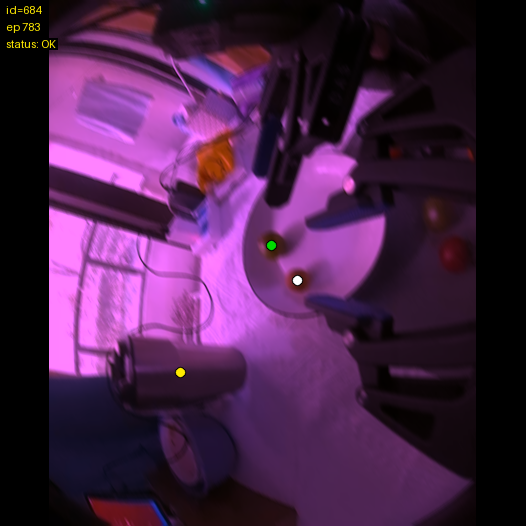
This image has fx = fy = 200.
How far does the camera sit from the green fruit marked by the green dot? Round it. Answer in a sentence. The z-distance from the camera to the green fruit marked by the green dot is 22 cm.
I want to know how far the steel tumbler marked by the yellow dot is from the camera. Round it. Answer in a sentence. The camera is separated from the steel tumbler marked by the yellow dot by 18 cm.
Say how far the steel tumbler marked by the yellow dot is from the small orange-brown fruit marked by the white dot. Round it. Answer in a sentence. distance from the steel tumbler marked by the yellow dot to the small orange-brown fruit marked by the white dot is roughly 16 cm
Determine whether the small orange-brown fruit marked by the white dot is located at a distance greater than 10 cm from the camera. yes
